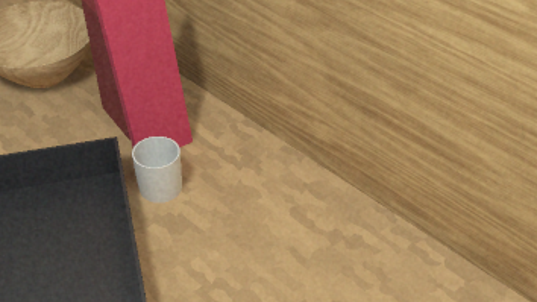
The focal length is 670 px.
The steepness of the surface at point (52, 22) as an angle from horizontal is 57°.
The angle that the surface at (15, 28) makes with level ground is 57°.
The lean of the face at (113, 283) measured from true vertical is 90°.
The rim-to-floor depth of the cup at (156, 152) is 1.8 inches.
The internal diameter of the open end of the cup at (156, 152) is 1.8 inches.
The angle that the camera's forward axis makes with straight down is 48°.
